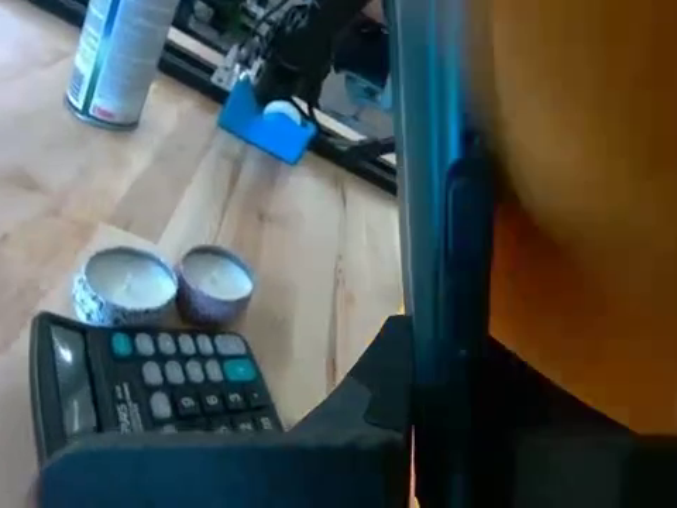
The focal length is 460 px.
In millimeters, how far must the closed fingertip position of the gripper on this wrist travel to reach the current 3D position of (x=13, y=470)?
253

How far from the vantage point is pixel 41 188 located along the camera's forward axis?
39.9 cm

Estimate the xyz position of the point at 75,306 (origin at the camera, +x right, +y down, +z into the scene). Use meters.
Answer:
(-0.173, 0.035, 0.319)

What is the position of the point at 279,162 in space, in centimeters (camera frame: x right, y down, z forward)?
(-8.1, -12.8, 65.5)

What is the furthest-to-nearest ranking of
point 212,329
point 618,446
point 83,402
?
1. point 212,329
2. point 83,402
3. point 618,446

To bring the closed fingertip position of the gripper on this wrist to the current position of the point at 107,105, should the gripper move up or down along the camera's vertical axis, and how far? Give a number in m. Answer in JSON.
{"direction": "up", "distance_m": 0.170}

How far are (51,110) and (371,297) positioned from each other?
14.85 inches

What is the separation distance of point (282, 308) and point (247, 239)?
9.3 centimetres

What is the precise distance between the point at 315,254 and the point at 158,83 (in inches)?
12.88

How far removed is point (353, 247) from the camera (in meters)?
0.589

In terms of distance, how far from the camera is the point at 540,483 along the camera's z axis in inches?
1.82

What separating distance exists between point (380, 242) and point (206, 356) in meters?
0.350

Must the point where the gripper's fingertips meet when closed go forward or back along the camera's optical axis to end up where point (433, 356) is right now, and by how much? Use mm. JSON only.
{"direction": "back", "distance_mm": 36}

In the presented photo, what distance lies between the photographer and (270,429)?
0.317 metres

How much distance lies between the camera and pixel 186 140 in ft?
1.874

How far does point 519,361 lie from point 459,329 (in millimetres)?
16

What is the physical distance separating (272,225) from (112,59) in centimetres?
22.0

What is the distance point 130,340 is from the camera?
0.305 meters

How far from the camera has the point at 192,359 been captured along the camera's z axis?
324 mm

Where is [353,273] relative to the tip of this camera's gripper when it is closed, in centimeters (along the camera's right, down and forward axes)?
(-0.3, 0.3, 43.7)

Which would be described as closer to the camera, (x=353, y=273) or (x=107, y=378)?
(x=107, y=378)

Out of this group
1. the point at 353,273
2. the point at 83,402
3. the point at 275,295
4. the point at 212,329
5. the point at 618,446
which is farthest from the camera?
the point at 353,273

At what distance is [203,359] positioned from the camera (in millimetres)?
330

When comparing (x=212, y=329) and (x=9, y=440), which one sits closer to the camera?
(x=9, y=440)

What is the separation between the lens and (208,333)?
35.0cm

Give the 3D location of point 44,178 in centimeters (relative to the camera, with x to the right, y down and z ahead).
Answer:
(-24.7, -6.4, 41.0)

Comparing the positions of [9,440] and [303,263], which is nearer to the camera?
[9,440]
